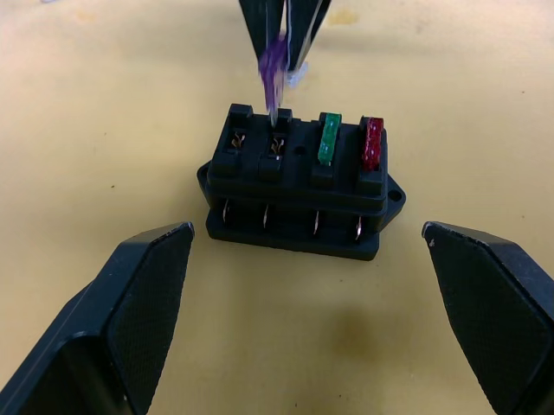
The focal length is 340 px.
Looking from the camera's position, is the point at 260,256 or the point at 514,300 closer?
the point at 514,300

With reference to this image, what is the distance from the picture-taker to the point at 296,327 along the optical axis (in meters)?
0.110

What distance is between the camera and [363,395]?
0.320ft

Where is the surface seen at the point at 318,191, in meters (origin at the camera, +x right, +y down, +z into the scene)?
(0.013, -0.005, 0.108)

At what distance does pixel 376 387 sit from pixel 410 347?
0.052ft

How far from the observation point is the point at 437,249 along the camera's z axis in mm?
94

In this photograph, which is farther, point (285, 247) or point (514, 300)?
point (285, 247)

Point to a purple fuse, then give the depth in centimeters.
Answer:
(273,68), 9.1 centimeters

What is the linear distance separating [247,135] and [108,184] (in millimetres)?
66

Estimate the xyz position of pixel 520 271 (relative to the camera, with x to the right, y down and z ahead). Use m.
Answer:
(0.047, 0.012, 0.065)

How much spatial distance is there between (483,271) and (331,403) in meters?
0.057

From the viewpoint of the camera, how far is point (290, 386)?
10.0 centimetres

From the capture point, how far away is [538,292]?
0.061 m

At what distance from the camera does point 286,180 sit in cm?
11.0

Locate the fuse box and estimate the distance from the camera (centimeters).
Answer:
(298, 187), 10.9 centimeters

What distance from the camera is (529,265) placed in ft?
0.219

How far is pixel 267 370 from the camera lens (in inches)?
4.02

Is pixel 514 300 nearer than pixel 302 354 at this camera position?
Yes
